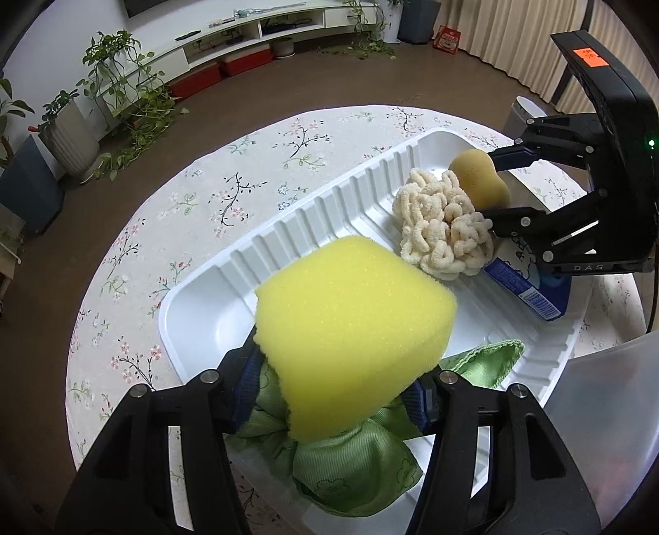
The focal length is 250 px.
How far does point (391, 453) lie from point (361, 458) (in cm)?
1.2

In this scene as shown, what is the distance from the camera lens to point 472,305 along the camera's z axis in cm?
14.8

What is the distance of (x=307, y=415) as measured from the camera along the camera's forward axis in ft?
0.225

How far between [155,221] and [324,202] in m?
0.151

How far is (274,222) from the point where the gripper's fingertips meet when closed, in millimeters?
68

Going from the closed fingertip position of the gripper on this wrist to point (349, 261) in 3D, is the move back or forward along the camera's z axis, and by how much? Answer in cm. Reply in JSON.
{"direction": "back", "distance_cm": 3.0}

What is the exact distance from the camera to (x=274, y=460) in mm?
83

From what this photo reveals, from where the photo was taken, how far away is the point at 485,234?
13.6 centimetres

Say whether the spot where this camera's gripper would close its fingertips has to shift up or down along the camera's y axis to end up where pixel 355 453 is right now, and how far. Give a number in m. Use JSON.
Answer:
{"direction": "down", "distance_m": 0.038}

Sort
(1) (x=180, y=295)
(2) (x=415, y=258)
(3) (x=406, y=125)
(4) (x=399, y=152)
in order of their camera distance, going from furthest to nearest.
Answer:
(3) (x=406, y=125), (4) (x=399, y=152), (2) (x=415, y=258), (1) (x=180, y=295)

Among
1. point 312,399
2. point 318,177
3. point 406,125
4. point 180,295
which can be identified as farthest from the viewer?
point 406,125

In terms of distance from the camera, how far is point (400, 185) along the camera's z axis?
18.8 cm

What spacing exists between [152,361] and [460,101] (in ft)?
5.396

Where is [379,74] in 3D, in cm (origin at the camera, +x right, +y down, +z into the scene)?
(30.9, -112.9, 119.5)

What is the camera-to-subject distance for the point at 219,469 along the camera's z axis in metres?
0.040

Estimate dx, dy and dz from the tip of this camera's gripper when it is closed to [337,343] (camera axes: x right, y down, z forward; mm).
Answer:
(3, -10, -55)

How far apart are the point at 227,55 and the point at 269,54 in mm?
303

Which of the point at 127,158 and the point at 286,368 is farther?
the point at 127,158

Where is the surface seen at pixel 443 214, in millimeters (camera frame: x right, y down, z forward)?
(71, -30, 142)

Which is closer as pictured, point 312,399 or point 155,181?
point 312,399

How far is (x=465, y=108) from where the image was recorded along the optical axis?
1.068 metres

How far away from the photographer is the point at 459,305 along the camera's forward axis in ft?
0.489

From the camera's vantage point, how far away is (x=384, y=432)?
8.2cm

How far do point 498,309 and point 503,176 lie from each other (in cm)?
11.0

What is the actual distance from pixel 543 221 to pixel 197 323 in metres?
0.215

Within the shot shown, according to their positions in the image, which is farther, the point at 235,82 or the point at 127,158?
the point at 235,82

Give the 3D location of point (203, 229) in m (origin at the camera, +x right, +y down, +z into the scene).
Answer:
(-0.096, -0.027, 0.179)
